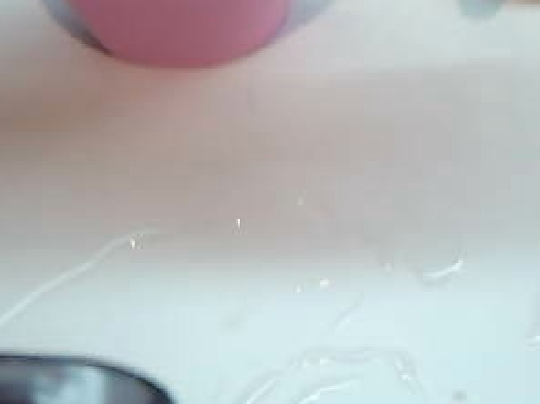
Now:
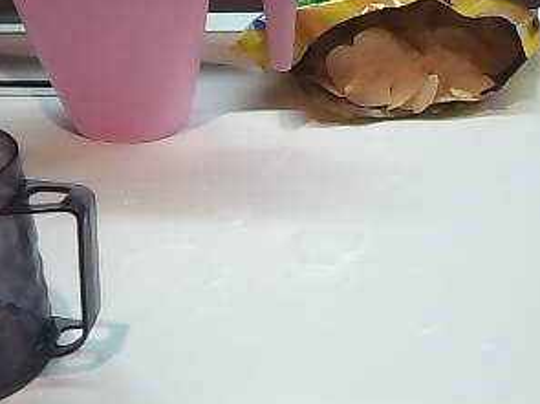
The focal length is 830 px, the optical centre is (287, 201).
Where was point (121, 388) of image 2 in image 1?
out of view
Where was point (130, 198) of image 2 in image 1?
[218, 216]
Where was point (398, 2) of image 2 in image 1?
out of view
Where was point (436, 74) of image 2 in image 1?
out of view
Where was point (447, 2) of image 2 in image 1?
out of view
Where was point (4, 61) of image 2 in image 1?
out of view
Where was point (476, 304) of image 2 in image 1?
out of view
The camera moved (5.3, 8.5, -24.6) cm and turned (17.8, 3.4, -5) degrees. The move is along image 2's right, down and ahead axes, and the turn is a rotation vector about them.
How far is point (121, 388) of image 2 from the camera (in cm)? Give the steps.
Same point in image 1: out of view, so can't triangulate
Estimated depth: about 35.1 cm
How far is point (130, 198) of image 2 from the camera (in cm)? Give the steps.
Same point in image 1: (218, 216)
Lens distortion: small
Corrected for the turn = (218, 216) rotated by (-17.8, -3.4, 5) degrees = (150, 476)
Shift in y = 476 - 198 = 278 px
Pixels from centre = 476 - 201 = 275 px
Depth = (focal length * move down - pixels from centre * move ahead) / shift = (830 * 8.5 - 275 * (-24.6)) / 278 = (7055 - (-6765)) / 278 = 13820 / 278 = 49.7 cm
